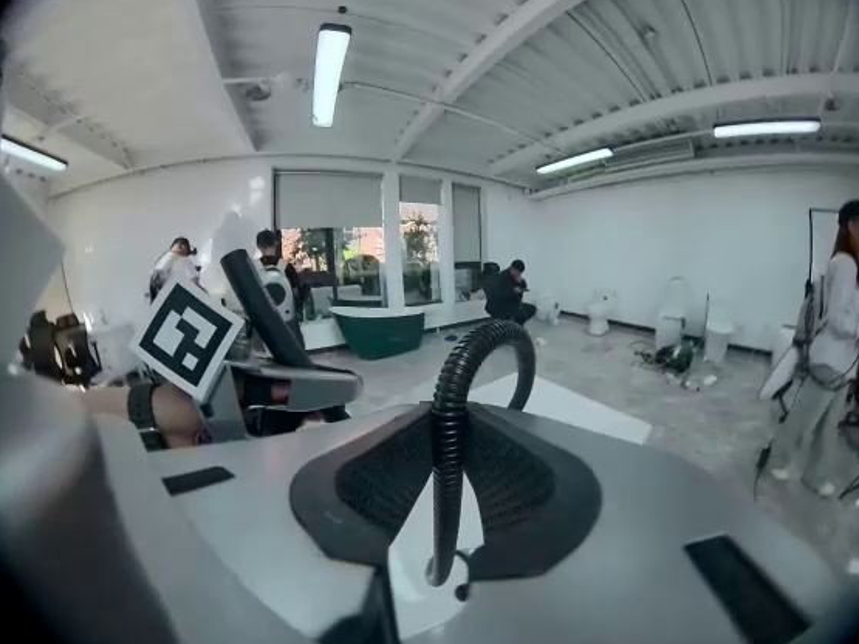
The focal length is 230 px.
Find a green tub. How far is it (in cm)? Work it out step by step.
Location: (376, 333)
Edges: (341, 332), (423, 332)
Span in pixels = 423 − 341 = 82 px
Physical span ≈ 108.2 cm
Distance from the camera = focal length × physical span ÷ span in pixels = 230 × 108.2 ÷ 82 = 303.5 cm
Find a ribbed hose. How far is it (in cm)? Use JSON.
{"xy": [449, 412], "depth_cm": 10.6}
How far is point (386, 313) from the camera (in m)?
2.985
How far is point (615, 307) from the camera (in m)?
3.558
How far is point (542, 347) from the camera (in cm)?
304.2
